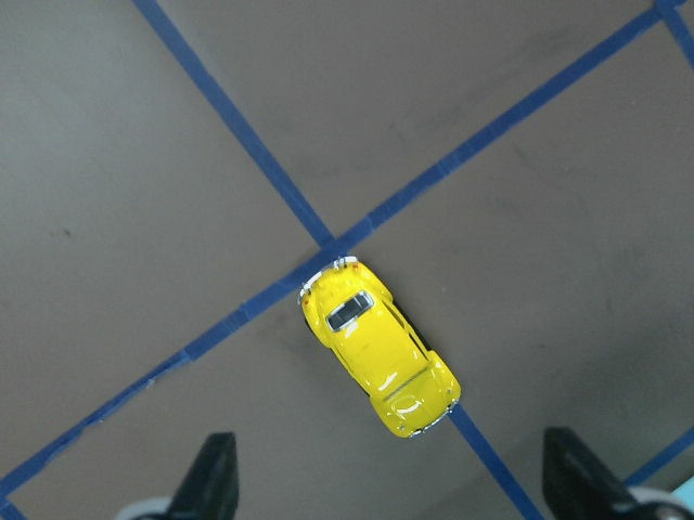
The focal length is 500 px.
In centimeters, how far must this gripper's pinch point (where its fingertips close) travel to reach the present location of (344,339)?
10.3

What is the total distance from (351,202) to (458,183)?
62 mm

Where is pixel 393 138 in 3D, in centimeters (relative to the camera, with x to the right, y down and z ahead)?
(2.2, -6.7, 28.1)

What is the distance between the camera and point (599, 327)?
305mm

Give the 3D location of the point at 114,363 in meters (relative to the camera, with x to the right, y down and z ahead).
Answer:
(-0.135, 0.060, 0.283)

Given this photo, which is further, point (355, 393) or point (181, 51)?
point (355, 393)

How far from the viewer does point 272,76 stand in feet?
0.890

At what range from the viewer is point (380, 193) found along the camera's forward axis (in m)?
0.285

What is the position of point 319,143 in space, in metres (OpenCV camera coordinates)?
(-0.019, -0.063, 0.278)

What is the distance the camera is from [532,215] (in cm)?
29.3

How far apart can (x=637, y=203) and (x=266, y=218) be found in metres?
0.218

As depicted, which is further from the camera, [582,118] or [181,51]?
[582,118]

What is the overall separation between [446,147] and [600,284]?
0.125m

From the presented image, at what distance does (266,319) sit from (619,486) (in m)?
0.208

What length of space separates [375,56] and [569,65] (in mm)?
111

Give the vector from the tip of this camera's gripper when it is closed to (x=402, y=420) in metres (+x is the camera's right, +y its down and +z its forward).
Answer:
(0.016, 0.031, 0.118)

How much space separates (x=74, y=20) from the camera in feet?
0.851

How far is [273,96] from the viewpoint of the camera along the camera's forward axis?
0.273 metres

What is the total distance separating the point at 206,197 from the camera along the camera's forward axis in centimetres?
27.6

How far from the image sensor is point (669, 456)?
1.051 feet

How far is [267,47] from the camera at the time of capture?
26.9 cm

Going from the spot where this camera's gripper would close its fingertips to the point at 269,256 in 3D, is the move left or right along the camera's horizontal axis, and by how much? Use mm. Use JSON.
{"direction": "left", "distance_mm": 58}

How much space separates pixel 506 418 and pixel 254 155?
21.8cm

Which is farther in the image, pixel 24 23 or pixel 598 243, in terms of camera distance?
pixel 598 243

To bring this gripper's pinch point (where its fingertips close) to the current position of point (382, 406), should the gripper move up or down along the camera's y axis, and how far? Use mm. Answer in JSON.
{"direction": "down", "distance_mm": 22}
